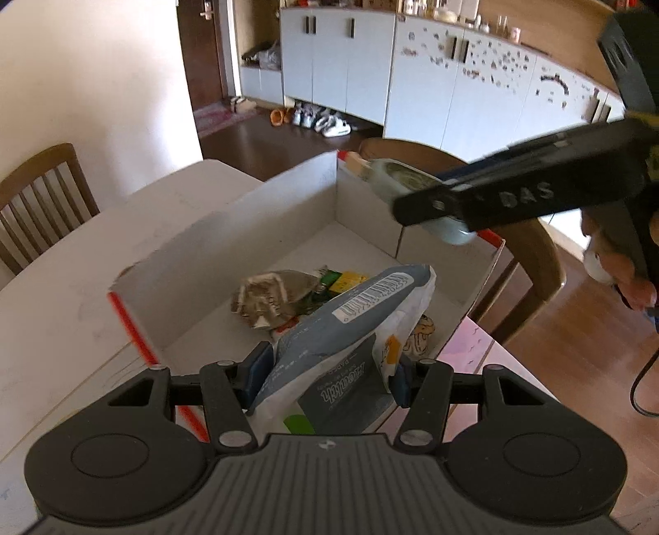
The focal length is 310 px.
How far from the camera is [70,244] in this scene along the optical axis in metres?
0.38

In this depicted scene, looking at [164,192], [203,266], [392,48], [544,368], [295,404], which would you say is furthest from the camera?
[392,48]

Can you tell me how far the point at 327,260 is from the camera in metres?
0.37

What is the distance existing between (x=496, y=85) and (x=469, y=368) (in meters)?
1.62

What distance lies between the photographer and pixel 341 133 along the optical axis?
2146mm

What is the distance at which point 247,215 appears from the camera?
11.55 inches

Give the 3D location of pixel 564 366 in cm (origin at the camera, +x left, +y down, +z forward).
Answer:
(-107.2, 42.1, 104.0)

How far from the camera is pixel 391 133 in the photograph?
1.90 m

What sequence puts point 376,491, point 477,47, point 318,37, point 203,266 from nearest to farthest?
point 376,491
point 203,266
point 477,47
point 318,37

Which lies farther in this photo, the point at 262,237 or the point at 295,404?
the point at 262,237

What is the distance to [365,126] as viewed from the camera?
6.843ft

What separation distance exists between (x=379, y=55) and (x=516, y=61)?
853mm

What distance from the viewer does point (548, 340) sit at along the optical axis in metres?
1.13

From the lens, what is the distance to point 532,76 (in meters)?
1.05

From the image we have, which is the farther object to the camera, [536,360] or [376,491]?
[536,360]

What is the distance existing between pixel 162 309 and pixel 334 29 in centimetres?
215.2

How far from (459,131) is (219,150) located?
163.8 cm

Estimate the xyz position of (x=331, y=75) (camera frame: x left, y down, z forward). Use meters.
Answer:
(-0.030, -1.415, 1.884)

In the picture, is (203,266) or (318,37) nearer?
(203,266)

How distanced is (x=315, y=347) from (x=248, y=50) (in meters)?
3.19

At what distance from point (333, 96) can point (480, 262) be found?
2160 millimetres

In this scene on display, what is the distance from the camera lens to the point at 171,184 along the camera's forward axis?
475 millimetres

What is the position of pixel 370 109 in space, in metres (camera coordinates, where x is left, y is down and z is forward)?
(-0.293, -1.119, 1.884)
